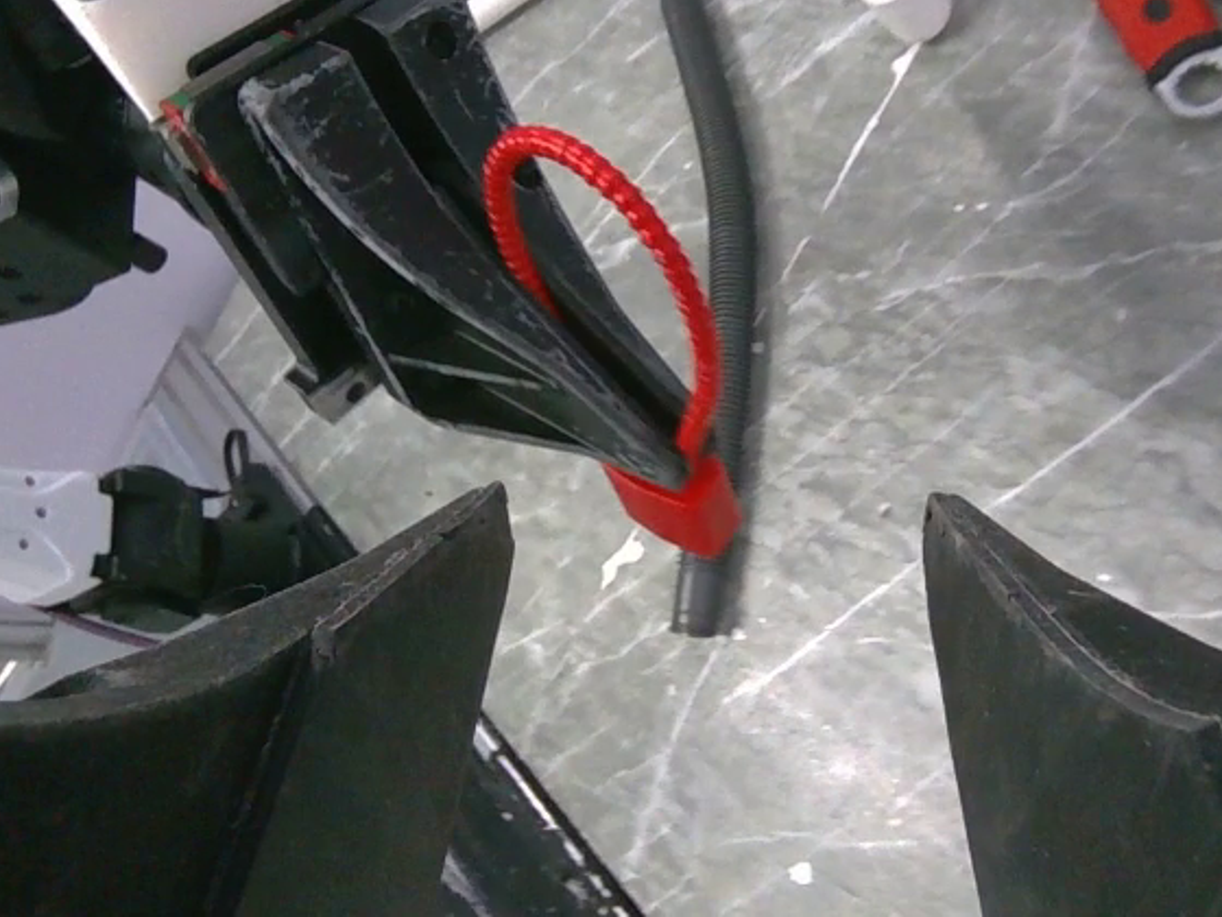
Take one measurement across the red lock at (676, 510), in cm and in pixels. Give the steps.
Physical size ≈ 3.0 cm
Edges: (630, 516), (738, 504)
Size in pixels = √((738 - 630)² + (516 - 504)²) = 109 px
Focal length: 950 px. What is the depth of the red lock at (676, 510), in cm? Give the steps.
Depth = focal length · physical size / size in pixels = 950 · 3.0 / 109 = 26.1 cm
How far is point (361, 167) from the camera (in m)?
0.20
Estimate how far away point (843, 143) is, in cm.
49.0
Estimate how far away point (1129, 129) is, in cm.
41.0
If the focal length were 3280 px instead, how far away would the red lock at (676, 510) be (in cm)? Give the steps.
Depth = focal length · physical size / size in pixels = 3280 · 3.0 / 109 = 90.3 cm
